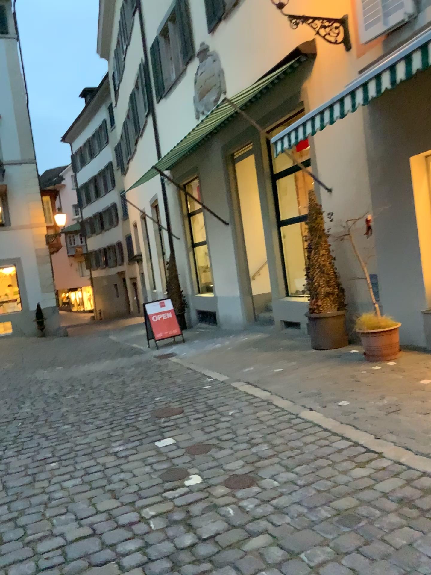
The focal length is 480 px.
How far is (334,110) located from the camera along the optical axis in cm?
431

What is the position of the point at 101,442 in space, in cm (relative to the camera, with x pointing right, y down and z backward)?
(-94, 134, -395)

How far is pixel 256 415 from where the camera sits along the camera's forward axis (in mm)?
4227

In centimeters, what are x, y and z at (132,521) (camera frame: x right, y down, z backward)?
(-45, 131, -261)

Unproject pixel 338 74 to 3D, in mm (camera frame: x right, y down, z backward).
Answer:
(1138, -1891, -4355)

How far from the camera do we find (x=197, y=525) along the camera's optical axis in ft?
8.18

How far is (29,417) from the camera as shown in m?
4.88

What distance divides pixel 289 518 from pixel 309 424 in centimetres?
142

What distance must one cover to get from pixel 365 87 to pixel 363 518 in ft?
10.3

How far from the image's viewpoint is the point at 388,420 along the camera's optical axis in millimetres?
3564

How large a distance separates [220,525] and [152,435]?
162cm

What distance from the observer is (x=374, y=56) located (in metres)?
3.83

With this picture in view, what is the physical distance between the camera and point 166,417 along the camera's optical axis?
4461 mm

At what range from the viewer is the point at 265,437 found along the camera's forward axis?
3668mm

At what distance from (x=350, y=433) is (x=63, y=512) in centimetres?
201

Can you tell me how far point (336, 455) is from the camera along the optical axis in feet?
10.3
